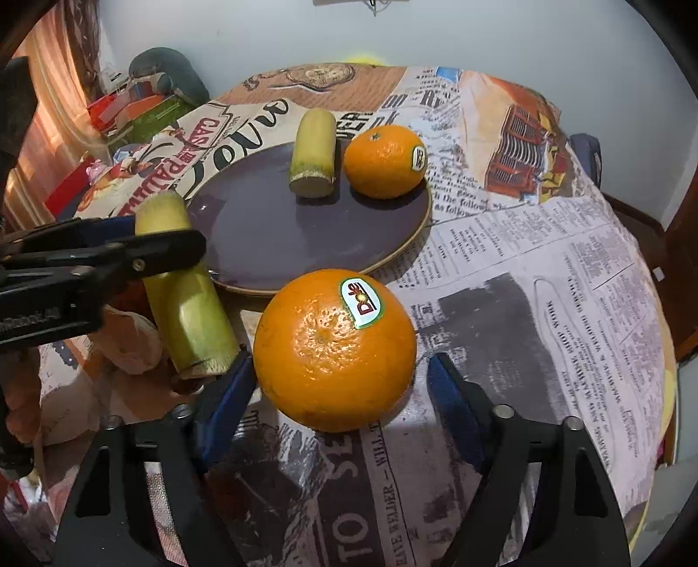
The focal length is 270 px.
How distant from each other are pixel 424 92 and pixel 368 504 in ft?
1.539

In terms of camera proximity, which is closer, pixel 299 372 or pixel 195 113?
pixel 299 372

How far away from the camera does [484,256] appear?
6.25 inches

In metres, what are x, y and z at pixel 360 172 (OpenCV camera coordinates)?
(0.014, -0.082, 0.178)

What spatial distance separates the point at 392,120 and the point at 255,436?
1.139 feet

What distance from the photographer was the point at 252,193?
0.715ft

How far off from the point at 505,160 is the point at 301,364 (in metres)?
0.277

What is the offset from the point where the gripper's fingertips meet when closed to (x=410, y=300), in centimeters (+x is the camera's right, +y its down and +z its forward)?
(3.8, -3.0, 2.1)

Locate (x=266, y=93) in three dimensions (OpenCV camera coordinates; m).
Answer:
(-0.132, -0.347, 0.373)

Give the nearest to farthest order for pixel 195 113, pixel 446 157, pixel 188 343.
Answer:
pixel 188 343
pixel 446 157
pixel 195 113

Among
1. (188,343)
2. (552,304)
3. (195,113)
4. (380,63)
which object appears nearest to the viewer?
(188,343)

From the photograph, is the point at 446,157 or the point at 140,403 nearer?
the point at 140,403

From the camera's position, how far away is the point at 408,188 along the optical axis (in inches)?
7.03

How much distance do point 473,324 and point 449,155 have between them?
0.183 metres

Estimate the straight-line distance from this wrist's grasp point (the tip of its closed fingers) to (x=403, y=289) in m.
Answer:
0.057

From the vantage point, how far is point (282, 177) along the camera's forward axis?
0.745 feet

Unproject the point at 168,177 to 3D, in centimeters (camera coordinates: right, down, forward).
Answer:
(-23.3, -15.0, 28.6)

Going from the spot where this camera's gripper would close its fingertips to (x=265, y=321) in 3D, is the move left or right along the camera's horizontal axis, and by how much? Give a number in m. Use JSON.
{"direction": "left", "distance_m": 0.030}

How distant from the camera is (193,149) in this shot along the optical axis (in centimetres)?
33.0

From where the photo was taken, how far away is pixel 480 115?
0.855ft

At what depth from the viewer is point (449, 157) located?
227 millimetres

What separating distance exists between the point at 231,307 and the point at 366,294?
9.7cm

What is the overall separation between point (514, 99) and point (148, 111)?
1545mm

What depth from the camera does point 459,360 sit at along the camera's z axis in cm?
12.5

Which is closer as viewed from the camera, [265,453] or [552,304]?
[265,453]

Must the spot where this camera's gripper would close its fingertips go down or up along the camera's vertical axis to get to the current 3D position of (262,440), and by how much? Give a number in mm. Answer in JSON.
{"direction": "down", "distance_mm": 35}

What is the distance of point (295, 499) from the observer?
93 mm
